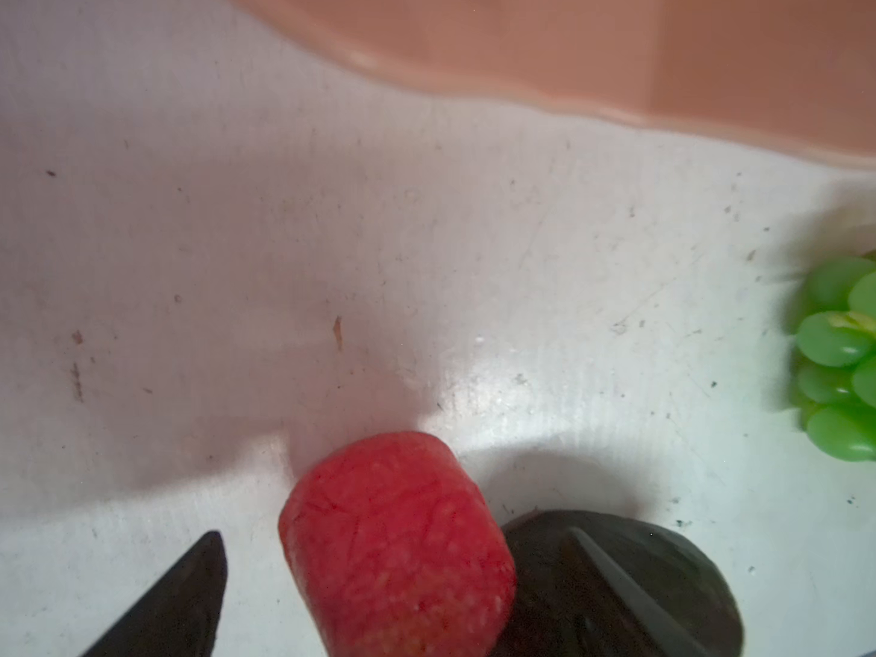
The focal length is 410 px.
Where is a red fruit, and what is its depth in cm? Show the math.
Location: (402, 566)
Edges: (309, 609), (496, 523)
Span in the image = sqrt((496 - 309)^2 + (609 - 523)^2) = 206 px
True span ≈ 4.5 cm
Depth = focal length * true span / span in the image = 410 * 4.5 / 206 = 9.0 cm
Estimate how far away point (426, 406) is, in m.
0.130
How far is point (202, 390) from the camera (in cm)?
11.4
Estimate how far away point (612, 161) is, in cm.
12.0
